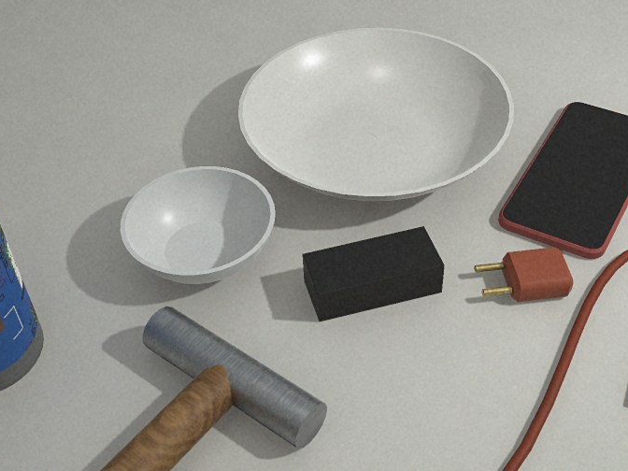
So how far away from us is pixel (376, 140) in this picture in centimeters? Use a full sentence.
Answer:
From the lens, pixel (376, 140) is about 63.4 cm away.
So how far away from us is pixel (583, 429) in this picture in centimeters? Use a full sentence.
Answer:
From the lens, pixel (583, 429) is about 47.0 cm away.
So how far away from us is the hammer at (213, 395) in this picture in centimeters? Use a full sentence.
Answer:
From the lens, the hammer at (213, 395) is about 46.5 cm away.
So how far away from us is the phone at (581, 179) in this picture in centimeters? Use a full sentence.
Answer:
From the lens, the phone at (581, 179) is about 59.2 cm away.
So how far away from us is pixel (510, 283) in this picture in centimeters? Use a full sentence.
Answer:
From the lens, pixel (510, 283) is about 52.9 cm away.
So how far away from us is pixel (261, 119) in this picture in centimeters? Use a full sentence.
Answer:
From the lens, pixel (261, 119) is about 62.7 cm away.
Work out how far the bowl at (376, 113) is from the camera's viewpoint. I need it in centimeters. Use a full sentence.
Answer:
Seen from the camera, the bowl at (376, 113) lies at a depth of 65.6 cm.
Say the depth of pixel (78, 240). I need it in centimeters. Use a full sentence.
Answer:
From where the picture was taken, pixel (78, 240) is about 58.1 cm away.
